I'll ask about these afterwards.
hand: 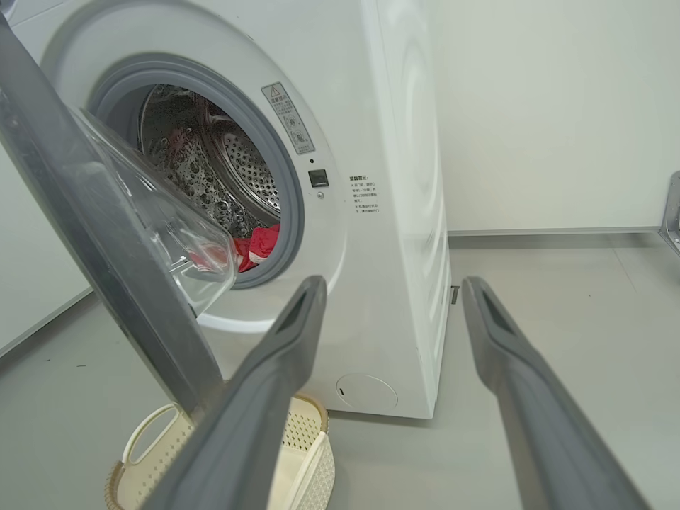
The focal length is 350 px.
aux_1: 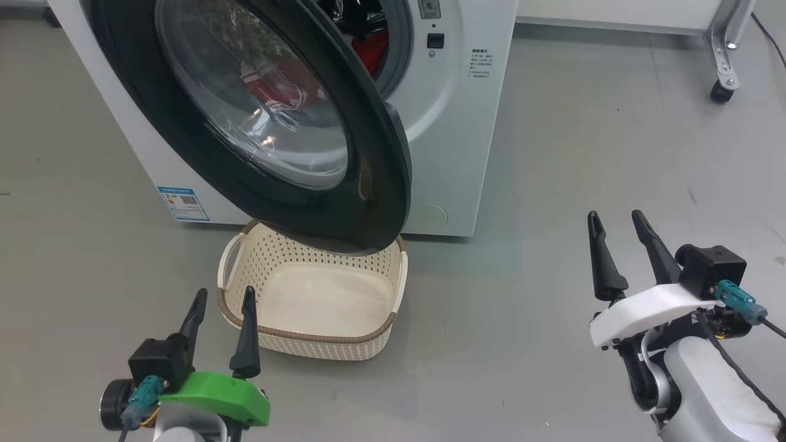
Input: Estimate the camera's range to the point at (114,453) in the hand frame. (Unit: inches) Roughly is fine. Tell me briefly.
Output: 27 inches, roughly.
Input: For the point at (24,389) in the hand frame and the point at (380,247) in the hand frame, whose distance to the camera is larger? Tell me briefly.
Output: the point at (24,389) in the hand frame
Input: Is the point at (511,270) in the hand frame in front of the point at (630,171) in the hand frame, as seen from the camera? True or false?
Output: false
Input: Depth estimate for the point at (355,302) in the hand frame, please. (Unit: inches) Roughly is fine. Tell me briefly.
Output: Around 19 inches.
